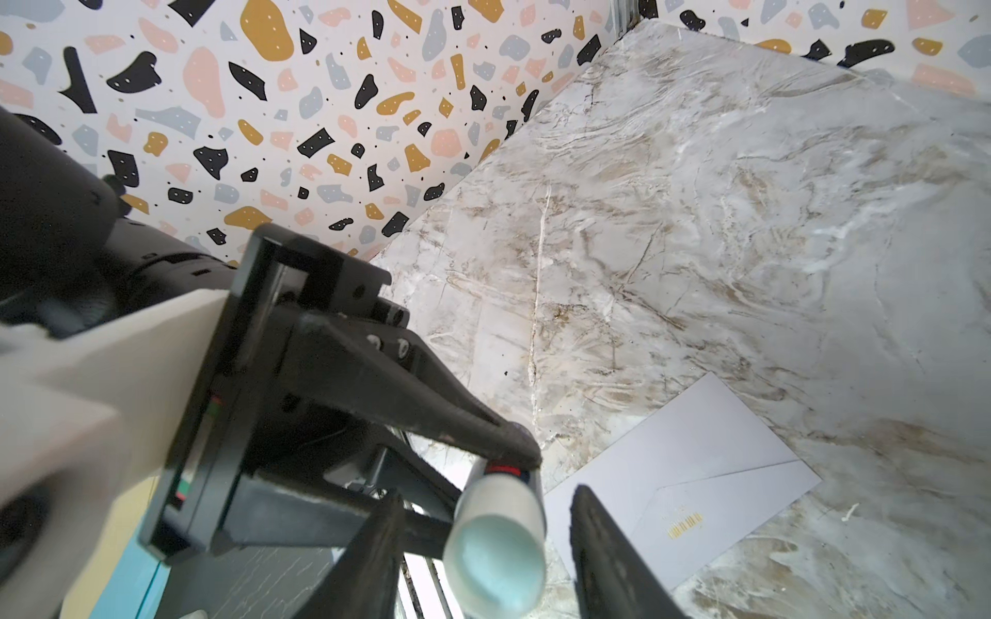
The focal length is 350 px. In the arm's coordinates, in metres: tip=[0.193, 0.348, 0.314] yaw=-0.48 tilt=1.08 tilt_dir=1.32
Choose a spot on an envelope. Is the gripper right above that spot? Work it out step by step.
Envelope: pixel (700, 473)
Spot straight below the gripper: (484, 504)
Gap right in the image: about 0.089 m
Gap up in the image: about 0.039 m
Image right, in the arm's axes = (cos(yaw), sin(yaw)) = (cos(-0.48), sin(-0.48)) = (0.887, -0.462)
Image up, in the arm's axes = (-sin(yaw), cos(yaw)) = (0.462, 0.887)
Move = gap right * image right + gap up * image up = 0.089 * (0.887, -0.462) + 0.039 * (0.462, 0.887) = (0.097, -0.007) m
Target = tip + move = (0.193, 0.348) + (0.097, -0.007) = (0.290, 0.341) m
Distance to move = sqrt(0.097^2 + (-0.007)^2) = 0.097 m
Lined up (within 0.02 m)? 0.097 >= 0.02, so no
